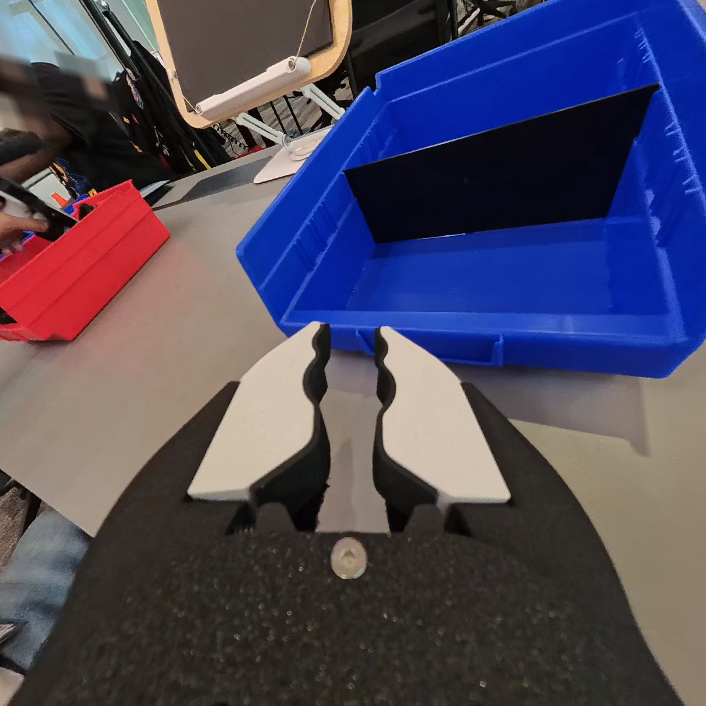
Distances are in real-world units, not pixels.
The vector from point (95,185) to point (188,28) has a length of 104.0 cm.
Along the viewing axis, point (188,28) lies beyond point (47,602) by 13.9 cm.
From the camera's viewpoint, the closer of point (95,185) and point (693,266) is point (693,266).
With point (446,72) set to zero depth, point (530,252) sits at -6.2 cm.
